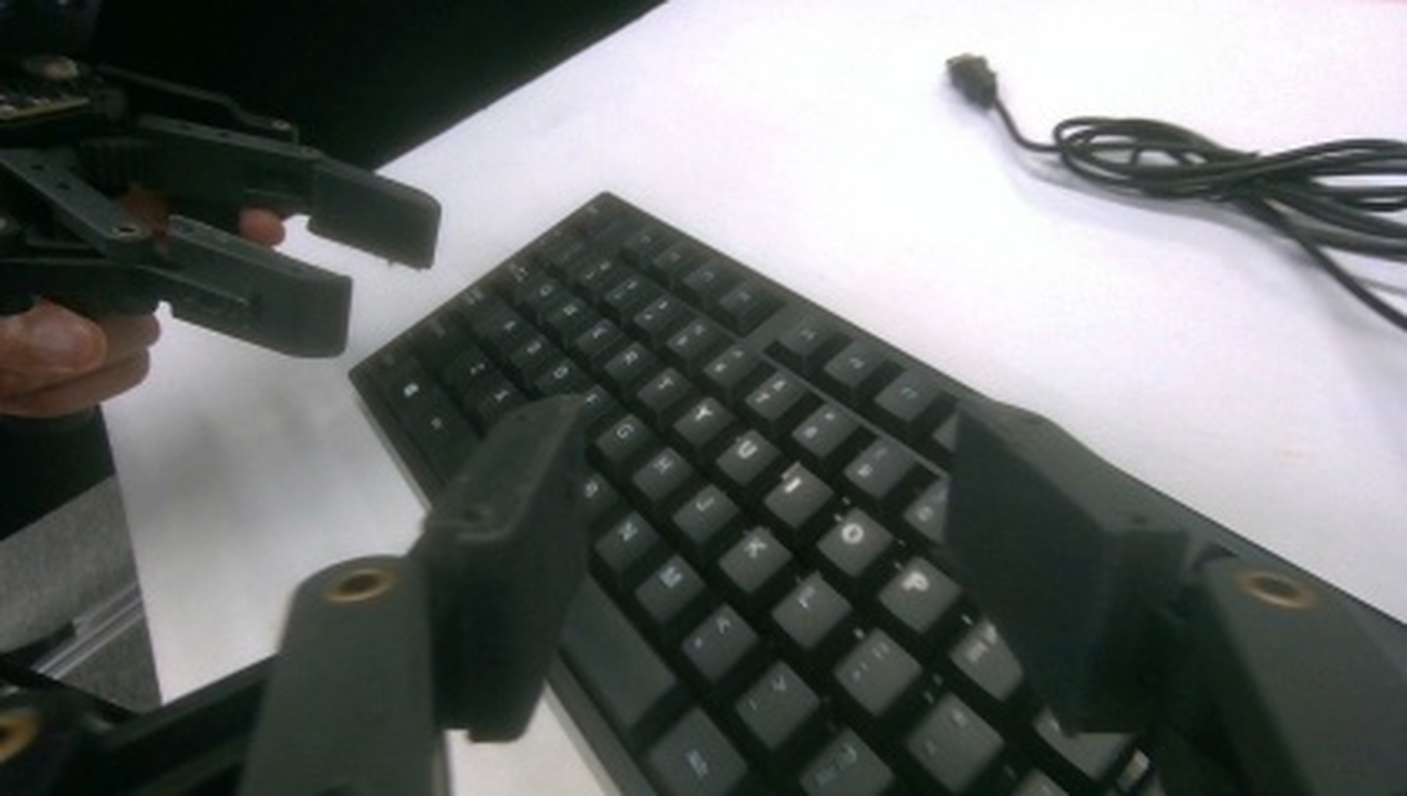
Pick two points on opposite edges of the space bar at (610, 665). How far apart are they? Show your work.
Actual size ~ 1.7 cm
Endpoints: (585, 686), (642, 641)
Apparent size = sqrt((642 - 585)**2 + (686 - 641)**2) = 73 px
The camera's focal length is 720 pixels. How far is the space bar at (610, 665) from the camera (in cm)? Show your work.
Distance from the camera = focal length * actual size / apparent size = 720 * 1.7 / 73 = 16.8 cm
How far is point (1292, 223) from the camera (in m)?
0.217
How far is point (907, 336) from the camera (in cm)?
23.6
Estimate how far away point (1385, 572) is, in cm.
15.5
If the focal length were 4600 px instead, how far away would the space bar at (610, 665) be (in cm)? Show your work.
Distance from the camera = focal length * actual size / apparent size = 4600 * 1.7 / 73 = 107.1 cm
